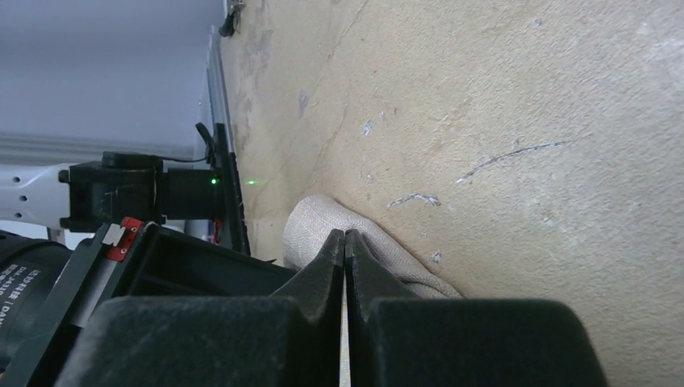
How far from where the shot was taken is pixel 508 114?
9.9 cm

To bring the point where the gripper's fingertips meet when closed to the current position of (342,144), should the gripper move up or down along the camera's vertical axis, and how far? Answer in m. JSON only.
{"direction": "up", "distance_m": 0.044}

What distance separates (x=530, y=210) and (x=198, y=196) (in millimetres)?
379

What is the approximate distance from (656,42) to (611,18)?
1.1 cm

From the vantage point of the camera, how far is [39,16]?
1.579 ft

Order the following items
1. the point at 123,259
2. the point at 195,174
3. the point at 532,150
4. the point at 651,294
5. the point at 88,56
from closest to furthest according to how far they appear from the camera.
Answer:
the point at 651,294
the point at 532,150
the point at 123,259
the point at 195,174
the point at 88,56

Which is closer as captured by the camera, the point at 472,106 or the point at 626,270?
the point at 626,270

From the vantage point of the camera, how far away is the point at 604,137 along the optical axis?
0.078 meters

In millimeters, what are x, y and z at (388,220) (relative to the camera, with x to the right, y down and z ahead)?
(17, 9, 149)

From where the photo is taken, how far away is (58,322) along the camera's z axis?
0.448 ft

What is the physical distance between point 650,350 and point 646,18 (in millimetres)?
68

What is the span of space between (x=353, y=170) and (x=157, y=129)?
0.660m

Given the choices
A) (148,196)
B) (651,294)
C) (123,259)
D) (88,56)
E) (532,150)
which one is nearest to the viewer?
(651,294)

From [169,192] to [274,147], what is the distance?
17.5 centimetres

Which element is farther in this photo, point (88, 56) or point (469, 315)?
point (88, 56)

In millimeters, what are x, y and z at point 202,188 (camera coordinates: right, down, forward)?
(-168, -13, 403)

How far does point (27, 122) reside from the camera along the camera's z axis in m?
0.598

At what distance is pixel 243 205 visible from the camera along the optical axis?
380mm

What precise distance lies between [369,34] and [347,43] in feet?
0.071

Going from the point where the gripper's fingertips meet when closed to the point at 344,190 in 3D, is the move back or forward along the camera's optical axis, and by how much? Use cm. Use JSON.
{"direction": "forward", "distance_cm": 3.3}

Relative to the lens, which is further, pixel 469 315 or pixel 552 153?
pixel 552 153

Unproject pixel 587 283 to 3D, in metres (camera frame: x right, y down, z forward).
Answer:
(0.056, 0.020, 0.081)

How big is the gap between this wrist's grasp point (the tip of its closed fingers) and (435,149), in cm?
5.2

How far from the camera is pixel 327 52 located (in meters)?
0.201

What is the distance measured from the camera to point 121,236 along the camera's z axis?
15.3 cm

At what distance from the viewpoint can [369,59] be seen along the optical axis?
0.163 m

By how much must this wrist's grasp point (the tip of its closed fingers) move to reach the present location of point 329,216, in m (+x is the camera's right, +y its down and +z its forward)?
(-0.008, -0.007, 0.019)
